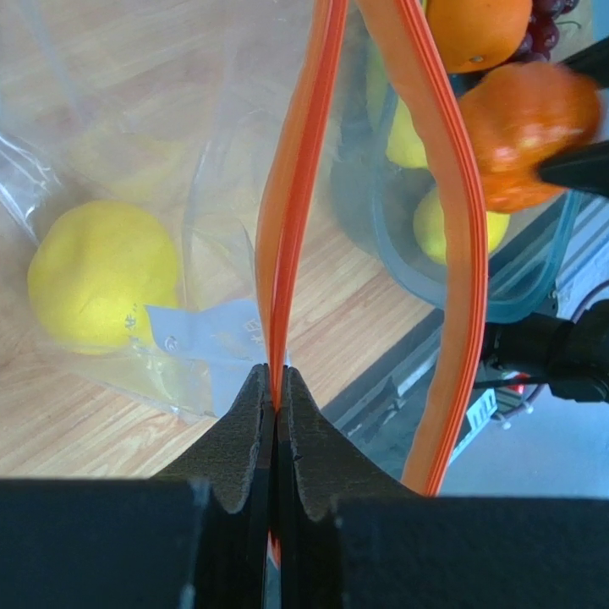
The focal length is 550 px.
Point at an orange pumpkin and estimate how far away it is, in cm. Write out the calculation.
Location: (532, 106)
Opposite edges: (517, 63), (548, 156)
Apparent span = √((548 − 517)² + (156 − 63)²) = 98 px
Actual span ≈ 5.1 cm
Depth = focal length × actual span / apparent span = 550 × 5.1 / 98 = 28.6 cm
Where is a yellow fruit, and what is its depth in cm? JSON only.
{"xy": [104, 263], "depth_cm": 26.2}
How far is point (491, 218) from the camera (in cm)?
41.3
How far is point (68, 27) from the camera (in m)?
0.275
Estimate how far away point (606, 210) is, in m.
0.665
